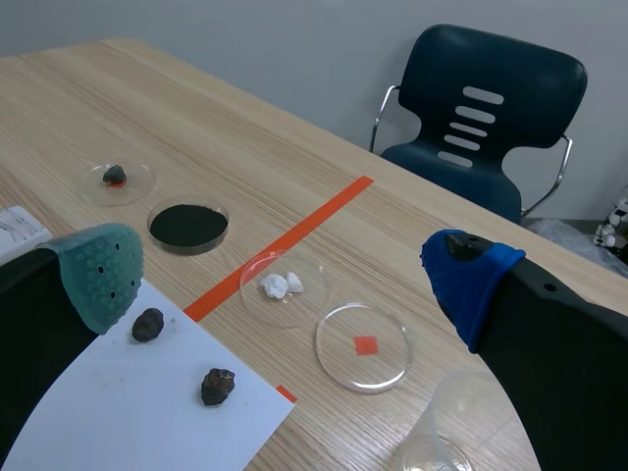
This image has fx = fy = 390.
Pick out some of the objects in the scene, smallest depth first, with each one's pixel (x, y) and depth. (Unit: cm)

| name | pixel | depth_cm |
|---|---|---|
| clear plastic cup | [469, 423] | 25.6 |
| white paper sheet | [124, 403] | 29.1 |
| dark brown rock | [216, 386] | 29.4 |
| dark brown rock | [149, 324] | 32.7 |
| clear petri dish | [363, 347] | 35.6 |
| orange tape strip | [207, 302] | 36.8 |
| white rock | [275, 286] | 37.8 |
| clear petri dish | [308, 307] | 38.1 |
| white rock | [294, 285] | 38.7 |
| petri dish with black powder | [193, 225] | 43.6 |
| dark brown rock | [115, 175] | 46.9 |
| clear petri dish | [141, 181] | 48.6 |
| dark blue chair | [477, 96] | 106.6 |
| clear plastic bag | [558, 232] | 165.1 |

